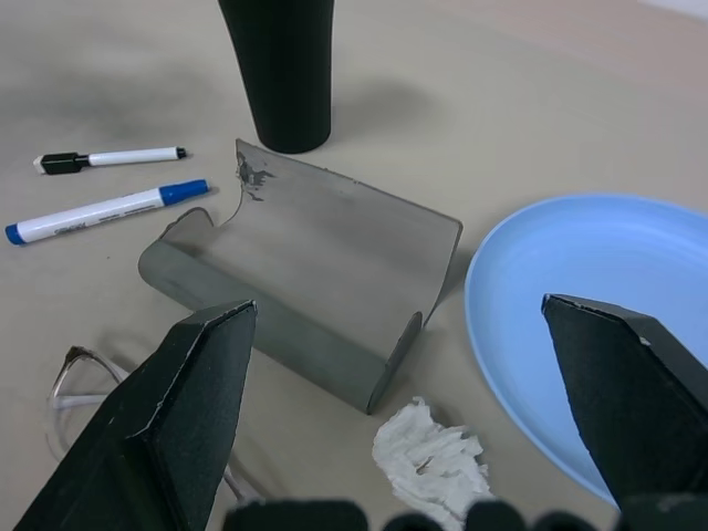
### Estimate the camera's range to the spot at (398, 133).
Approx. 35.5 cm

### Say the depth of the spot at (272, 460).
Approx. 19.9 cm

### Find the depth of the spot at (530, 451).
Approx. 20.2 cm

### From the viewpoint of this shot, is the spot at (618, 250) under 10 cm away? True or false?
False

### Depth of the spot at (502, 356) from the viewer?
Approx. 22.2 cm

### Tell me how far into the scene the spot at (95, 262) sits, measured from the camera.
Approx. 27.6 cm

